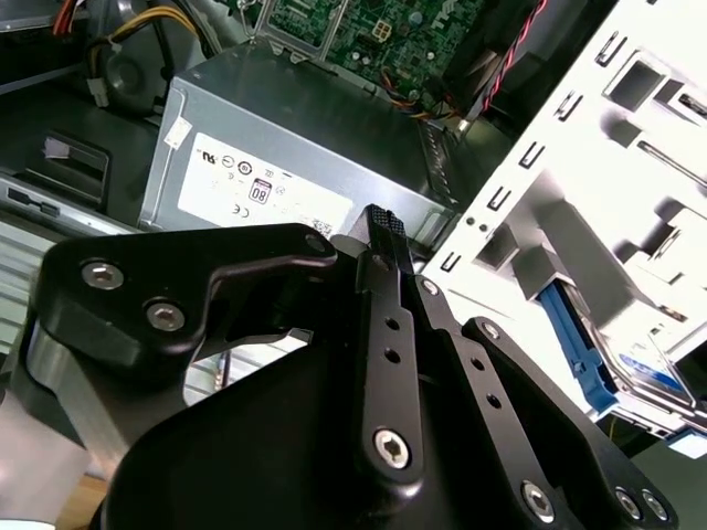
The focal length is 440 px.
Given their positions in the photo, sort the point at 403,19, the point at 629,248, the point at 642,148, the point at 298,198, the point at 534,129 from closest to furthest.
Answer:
1. the point at 534,129
2. the point at 298,198
3. the point at 403,19
4. the point at 642,148
5. the point at 629,248

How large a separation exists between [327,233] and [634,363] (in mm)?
251

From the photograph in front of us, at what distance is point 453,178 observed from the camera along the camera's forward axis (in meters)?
0.249

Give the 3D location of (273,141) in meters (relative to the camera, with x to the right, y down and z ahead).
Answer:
(-0.035, -0.054, 0.196)

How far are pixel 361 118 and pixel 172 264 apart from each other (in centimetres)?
19.7

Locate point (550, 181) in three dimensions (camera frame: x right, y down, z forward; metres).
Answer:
(0.163, -0.067, 0.358)

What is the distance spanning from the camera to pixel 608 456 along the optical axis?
0.085m

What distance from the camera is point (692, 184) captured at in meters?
0.352

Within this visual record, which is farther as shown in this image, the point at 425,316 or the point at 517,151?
the point at 517,151

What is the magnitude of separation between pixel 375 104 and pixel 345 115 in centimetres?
5.8

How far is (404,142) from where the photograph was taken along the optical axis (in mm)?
258

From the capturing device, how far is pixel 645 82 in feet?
0.928

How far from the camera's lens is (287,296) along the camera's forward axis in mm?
108

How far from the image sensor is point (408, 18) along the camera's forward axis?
28.4cm

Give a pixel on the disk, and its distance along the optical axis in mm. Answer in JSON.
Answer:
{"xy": [643, 368], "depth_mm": 313}

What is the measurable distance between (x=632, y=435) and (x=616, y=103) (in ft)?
6.336

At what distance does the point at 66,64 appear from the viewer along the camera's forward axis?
29.6cm

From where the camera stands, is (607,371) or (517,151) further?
(607,371)
